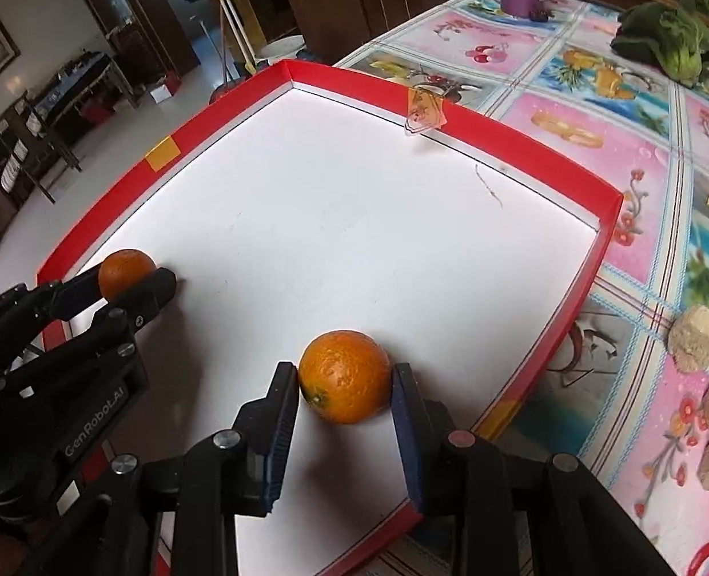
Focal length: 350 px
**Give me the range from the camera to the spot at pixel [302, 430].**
4.9 in

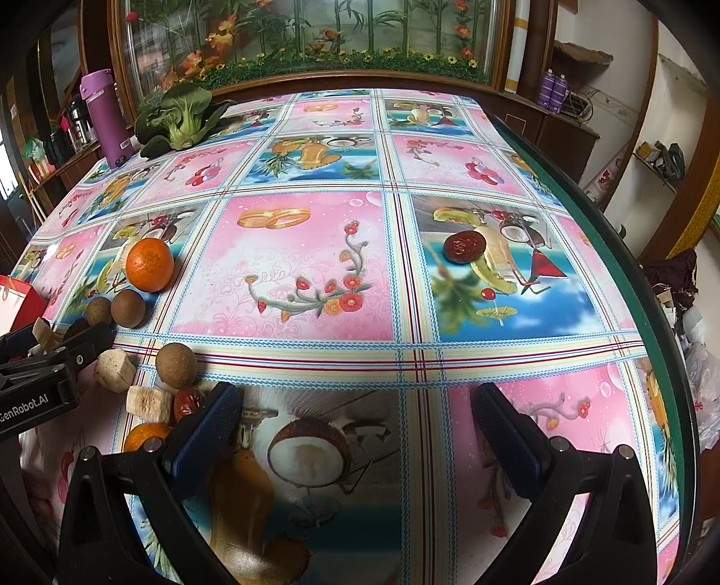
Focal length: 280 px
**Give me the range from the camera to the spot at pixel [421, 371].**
4.6 in

